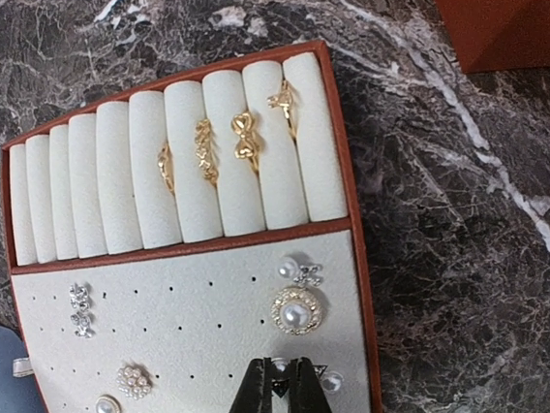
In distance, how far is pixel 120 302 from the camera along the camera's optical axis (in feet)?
0.351

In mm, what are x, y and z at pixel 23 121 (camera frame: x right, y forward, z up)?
(-143, 148, 48)

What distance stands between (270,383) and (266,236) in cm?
4.3

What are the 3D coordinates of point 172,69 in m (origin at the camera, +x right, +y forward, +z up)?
(-0.045, 0.133, 0.060)

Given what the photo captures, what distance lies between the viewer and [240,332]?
10.1cm

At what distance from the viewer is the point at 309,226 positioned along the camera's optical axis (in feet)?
0.325

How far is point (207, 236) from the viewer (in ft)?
0.340

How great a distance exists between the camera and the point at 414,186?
0.116 meters

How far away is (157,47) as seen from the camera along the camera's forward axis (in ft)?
0.440

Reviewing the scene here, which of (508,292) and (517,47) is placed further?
(508,292)

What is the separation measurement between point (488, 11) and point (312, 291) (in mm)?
108

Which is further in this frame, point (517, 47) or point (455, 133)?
point (455, 133)

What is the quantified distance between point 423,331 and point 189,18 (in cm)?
16.6

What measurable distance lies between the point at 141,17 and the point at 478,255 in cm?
18.4

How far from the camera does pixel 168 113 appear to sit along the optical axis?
10.8cm

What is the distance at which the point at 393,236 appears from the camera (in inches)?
4.59

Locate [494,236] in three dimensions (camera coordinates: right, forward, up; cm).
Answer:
(8.6, 11.0, -1.2)

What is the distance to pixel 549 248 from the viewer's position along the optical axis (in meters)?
0.105

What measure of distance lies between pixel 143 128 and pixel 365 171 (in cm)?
8.1

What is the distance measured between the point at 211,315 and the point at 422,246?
79 mm
